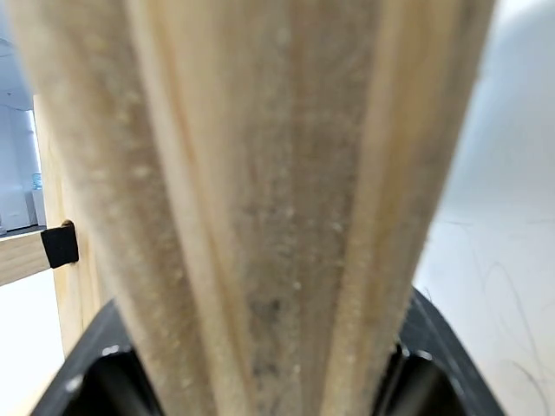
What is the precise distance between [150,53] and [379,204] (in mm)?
48

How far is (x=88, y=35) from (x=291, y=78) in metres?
0.035

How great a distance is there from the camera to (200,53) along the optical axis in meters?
0.044

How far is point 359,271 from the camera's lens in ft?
0.169

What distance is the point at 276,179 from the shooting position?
1.90 inches

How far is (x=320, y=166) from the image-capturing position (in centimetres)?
4.7

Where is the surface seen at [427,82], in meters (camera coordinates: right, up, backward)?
(0.027, 0.024, -0.046)

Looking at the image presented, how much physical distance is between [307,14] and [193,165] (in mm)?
31

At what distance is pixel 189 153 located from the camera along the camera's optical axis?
47mm

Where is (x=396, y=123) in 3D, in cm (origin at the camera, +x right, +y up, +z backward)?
(2.1, 1.7, -4.7)

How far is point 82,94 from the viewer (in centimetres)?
4.6

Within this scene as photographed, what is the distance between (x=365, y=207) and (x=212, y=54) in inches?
1.48

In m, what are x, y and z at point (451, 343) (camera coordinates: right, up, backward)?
(0.039, -0.028, -0.060)

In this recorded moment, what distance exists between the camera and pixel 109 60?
4.5 cm

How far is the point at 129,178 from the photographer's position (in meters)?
0.047

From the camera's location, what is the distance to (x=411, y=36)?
0.045 meters

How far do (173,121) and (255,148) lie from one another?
15 millimetres
